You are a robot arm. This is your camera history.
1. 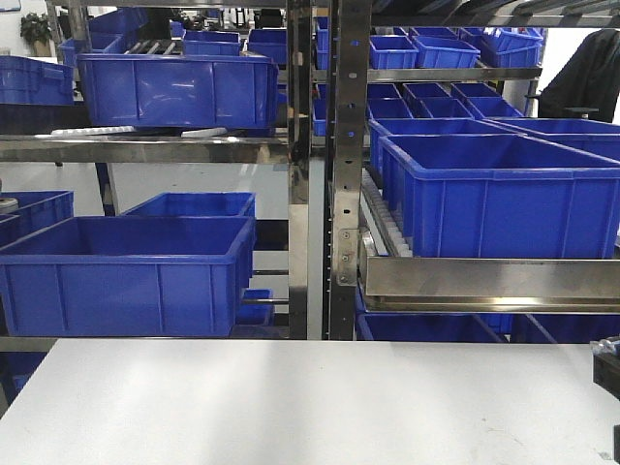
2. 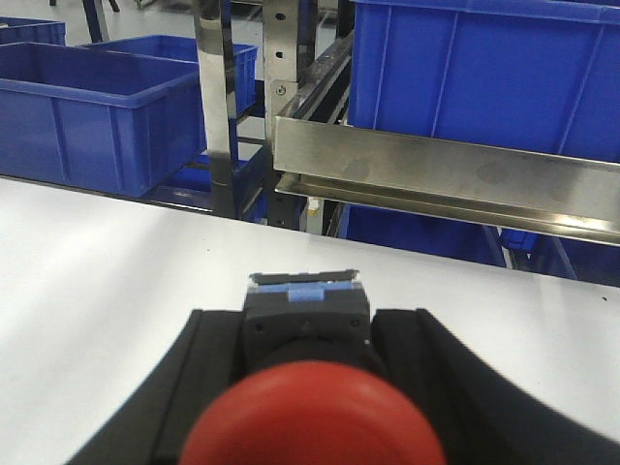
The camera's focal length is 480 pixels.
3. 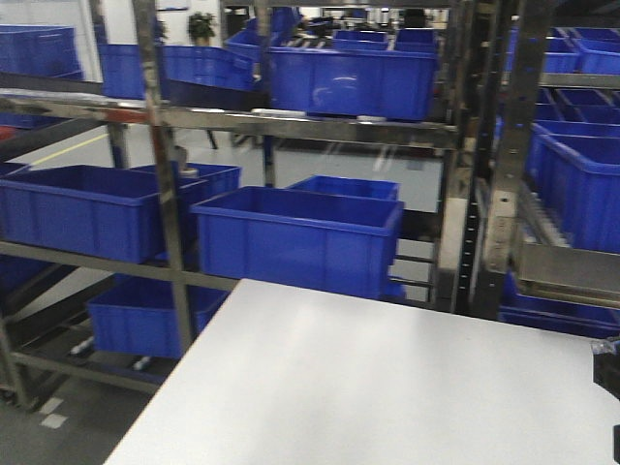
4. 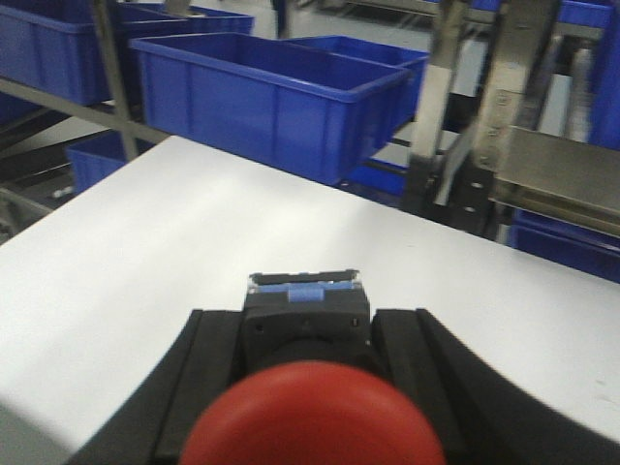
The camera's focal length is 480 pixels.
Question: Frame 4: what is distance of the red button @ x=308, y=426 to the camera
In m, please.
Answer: 0.072 m

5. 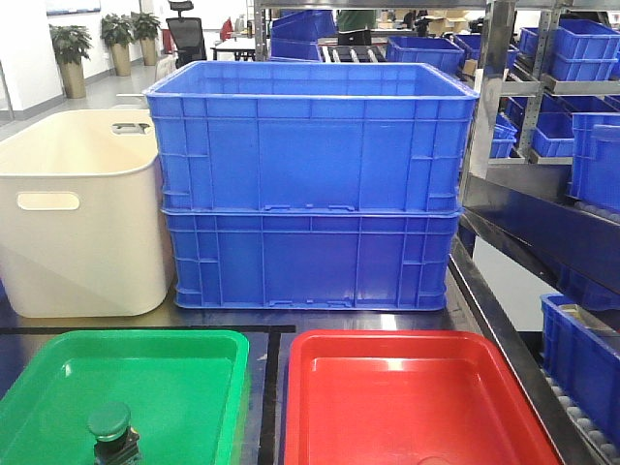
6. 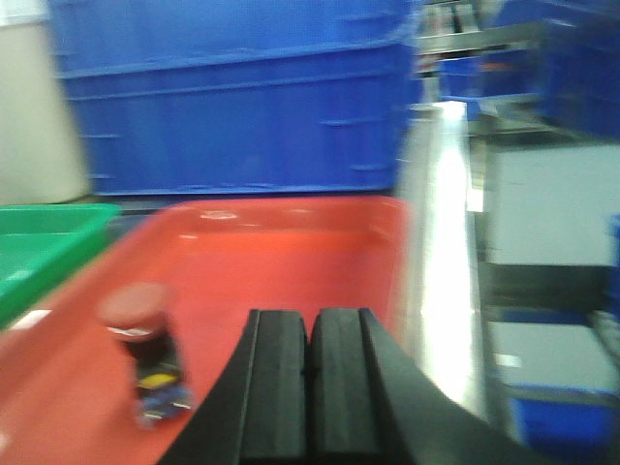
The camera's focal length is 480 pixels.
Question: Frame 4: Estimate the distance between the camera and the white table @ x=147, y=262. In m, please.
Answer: 0.617 m

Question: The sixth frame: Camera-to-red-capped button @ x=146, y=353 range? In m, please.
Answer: 0.254 m

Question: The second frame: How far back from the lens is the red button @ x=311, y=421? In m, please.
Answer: 0.072 m

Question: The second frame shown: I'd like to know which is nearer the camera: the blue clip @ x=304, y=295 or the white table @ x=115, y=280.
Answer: The blue clip

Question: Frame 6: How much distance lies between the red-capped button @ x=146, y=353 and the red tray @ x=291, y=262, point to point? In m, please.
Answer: 0.178 m

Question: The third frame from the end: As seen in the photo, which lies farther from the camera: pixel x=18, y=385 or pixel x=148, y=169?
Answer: Pixel x=148, y=169

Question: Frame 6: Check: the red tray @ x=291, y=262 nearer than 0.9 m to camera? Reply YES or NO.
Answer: YES

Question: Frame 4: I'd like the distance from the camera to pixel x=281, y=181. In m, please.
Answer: 0.772 m

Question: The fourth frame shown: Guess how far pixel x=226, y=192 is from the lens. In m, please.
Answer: 0.742 m

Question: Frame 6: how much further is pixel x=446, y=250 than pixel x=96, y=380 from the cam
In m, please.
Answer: 0.079 m

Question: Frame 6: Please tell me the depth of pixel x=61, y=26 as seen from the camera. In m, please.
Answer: 0.566 m

